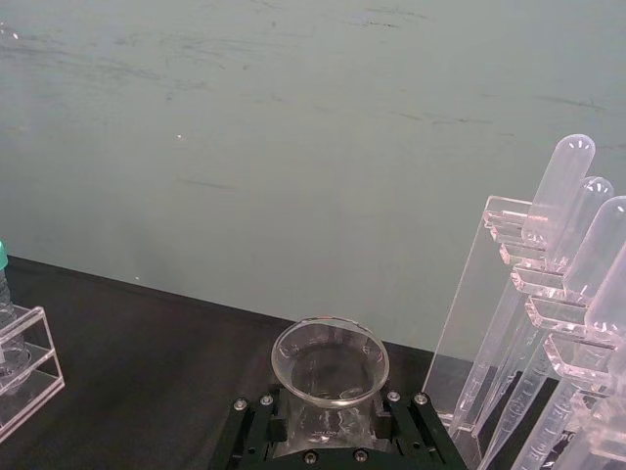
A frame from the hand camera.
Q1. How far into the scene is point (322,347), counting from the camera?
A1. 15.7 centimetres.

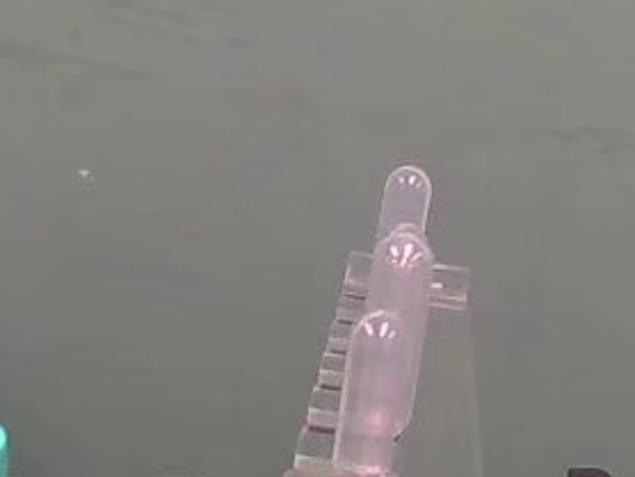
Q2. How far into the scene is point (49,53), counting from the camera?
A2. 78.3 centimetres.

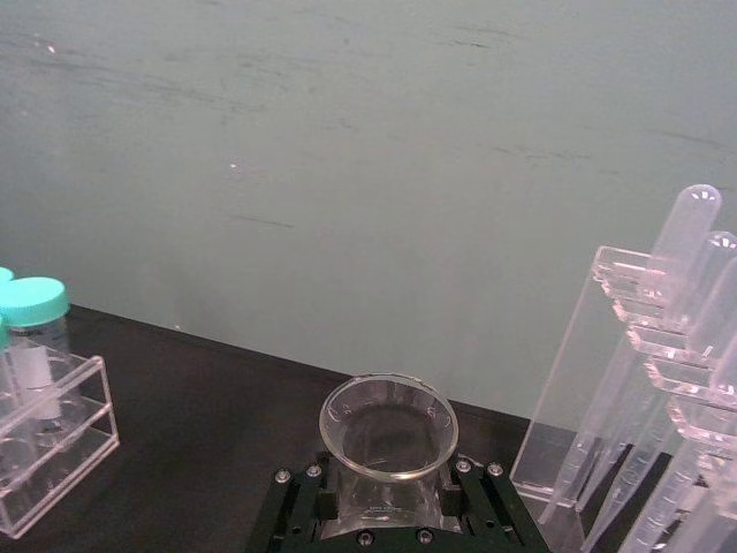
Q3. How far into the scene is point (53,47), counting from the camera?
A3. 72.7 centimetres.

